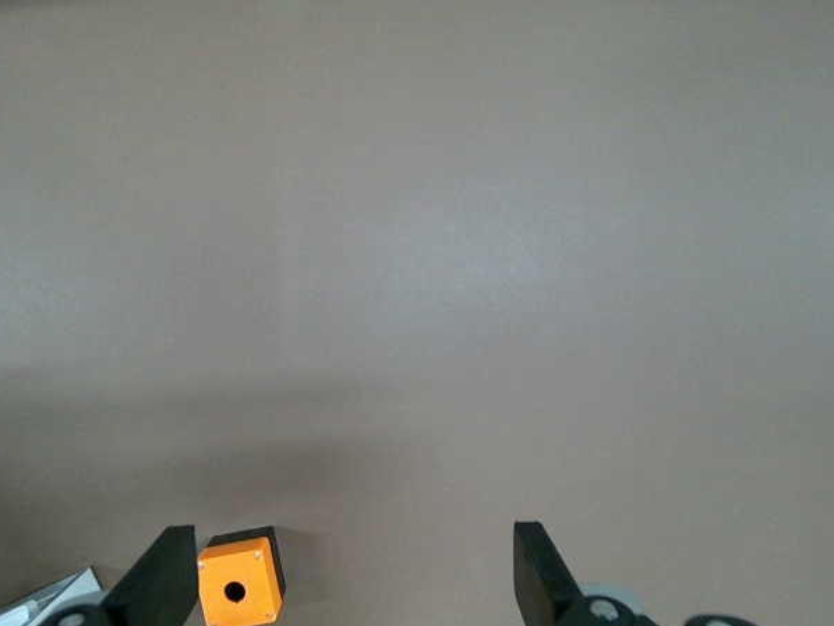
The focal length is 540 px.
**Question:** Along the direction of approach, how far does the orange box at (240, 568) lie ahead of the tips (centimeters)? A rough figure will do. Just the number.
**Answer:** 36

**Question:** Camera view: the orange box at (240, 568) left or right of the gripper?
**Answer:** left

**Question:** vertical gripper-frame offset to the orange box at (240, 568) (centimeters)? A rough figure will do.
**Answer:** down by 22

